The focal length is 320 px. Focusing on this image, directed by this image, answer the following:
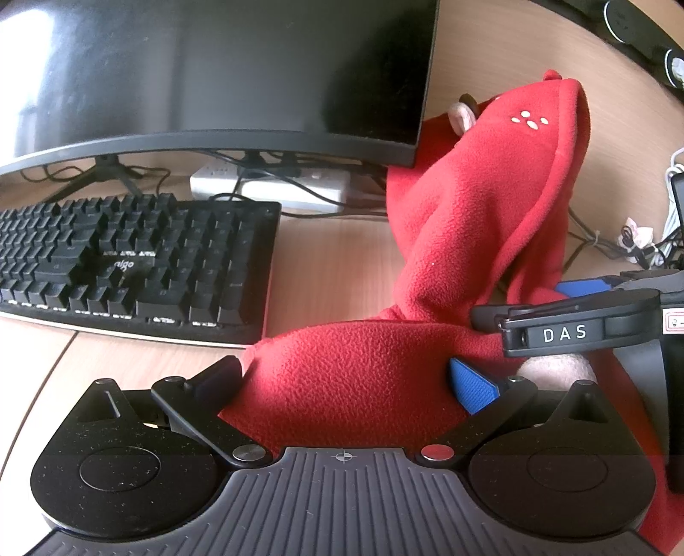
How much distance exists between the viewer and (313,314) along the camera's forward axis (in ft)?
0.71

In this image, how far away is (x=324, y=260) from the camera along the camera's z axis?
26.2 cm

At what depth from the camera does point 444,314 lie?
0.556ft

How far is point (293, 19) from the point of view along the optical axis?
0.552 feet

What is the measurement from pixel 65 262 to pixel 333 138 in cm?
22.2

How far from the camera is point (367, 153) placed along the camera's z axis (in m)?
0.22

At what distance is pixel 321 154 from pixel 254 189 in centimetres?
11.4

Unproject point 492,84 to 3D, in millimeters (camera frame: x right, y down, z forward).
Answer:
(161, -213, 268)

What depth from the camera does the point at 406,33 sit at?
17.0cm

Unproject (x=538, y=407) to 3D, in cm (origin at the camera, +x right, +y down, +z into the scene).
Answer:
(6.1, 3.7, 8.1)

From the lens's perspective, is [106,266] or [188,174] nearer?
[106,266]

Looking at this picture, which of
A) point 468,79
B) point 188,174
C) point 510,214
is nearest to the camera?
point 510,214

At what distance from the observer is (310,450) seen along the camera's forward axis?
0.06 metres

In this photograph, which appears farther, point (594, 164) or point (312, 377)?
point (594, 164)

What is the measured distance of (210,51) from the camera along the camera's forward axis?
180 mm

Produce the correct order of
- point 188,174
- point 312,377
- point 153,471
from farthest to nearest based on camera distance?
point 188,174 > point 312,377 > point 153,471

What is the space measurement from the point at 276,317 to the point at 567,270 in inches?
12.12

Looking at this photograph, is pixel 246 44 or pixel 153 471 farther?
pixel 246 44

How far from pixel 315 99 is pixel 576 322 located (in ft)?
0.70

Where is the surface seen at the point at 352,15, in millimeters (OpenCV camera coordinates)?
(8, -186, 165)

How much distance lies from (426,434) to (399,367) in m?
0.03

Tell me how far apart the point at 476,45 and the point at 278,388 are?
1.156 ft

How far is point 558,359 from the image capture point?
0.13 m
